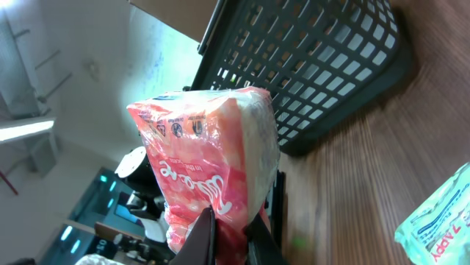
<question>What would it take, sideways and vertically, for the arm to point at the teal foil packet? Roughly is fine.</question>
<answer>right by 16 centimetres, then down by 8 centimetres</answer>
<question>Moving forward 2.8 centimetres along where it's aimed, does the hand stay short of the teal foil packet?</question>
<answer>yes</answer>
